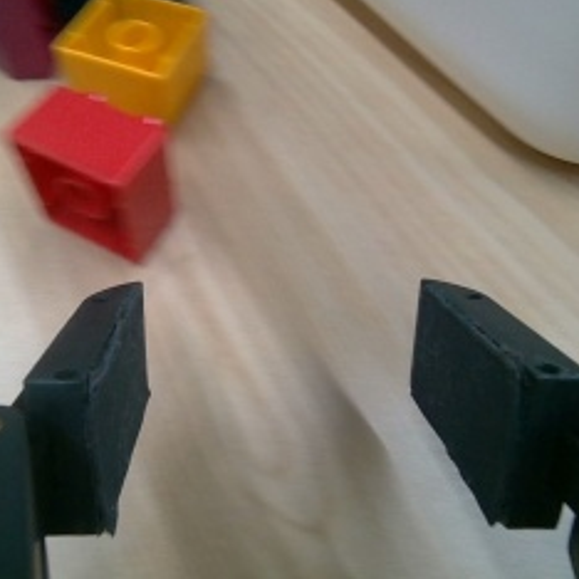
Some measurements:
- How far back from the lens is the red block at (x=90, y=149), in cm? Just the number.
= 12
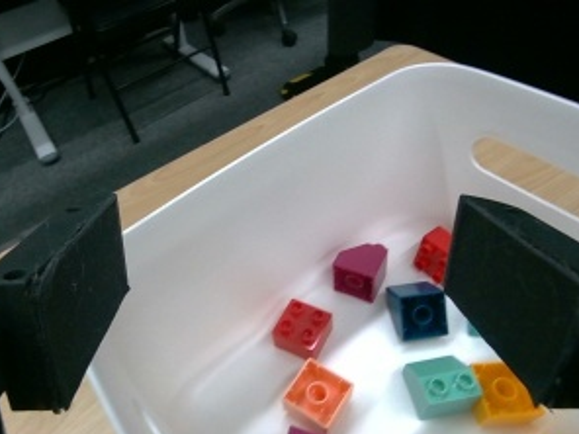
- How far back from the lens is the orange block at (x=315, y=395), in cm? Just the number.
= 26
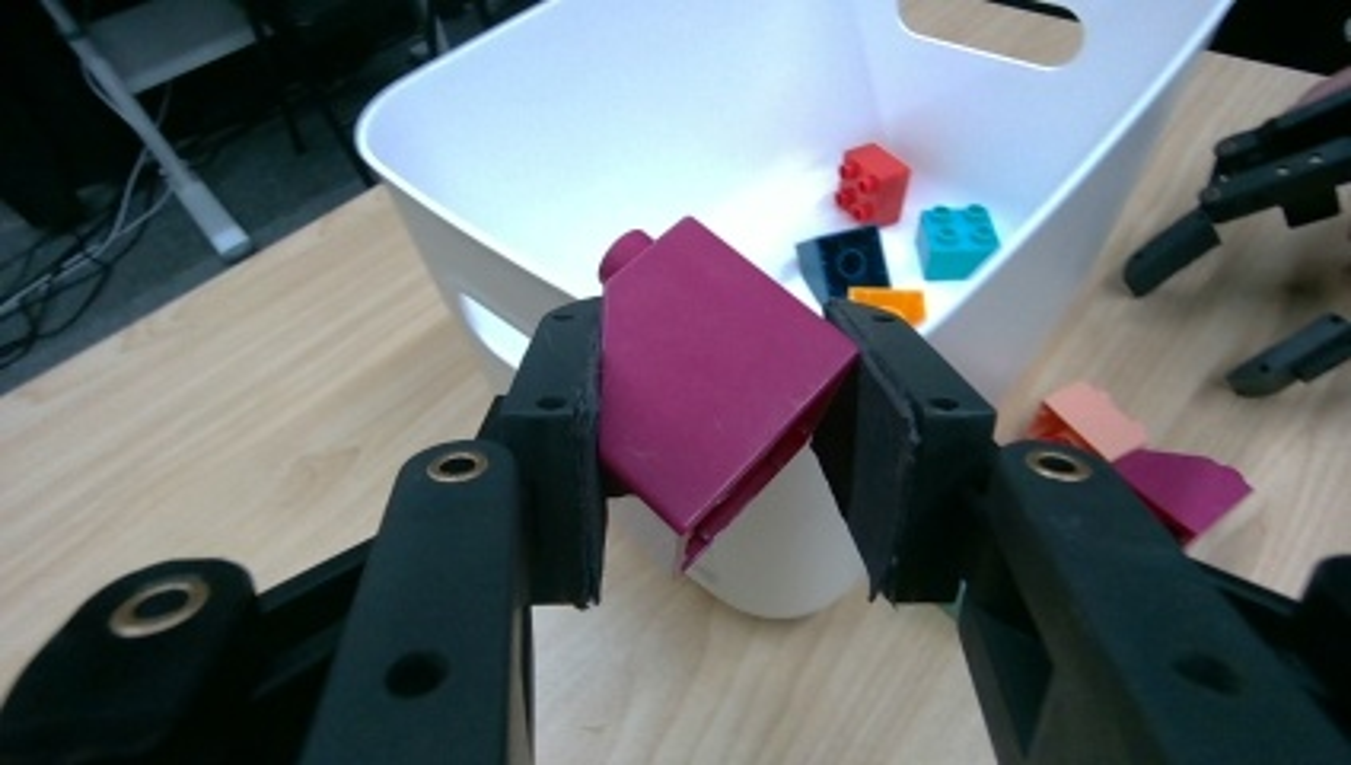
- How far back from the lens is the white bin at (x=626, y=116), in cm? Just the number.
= 29
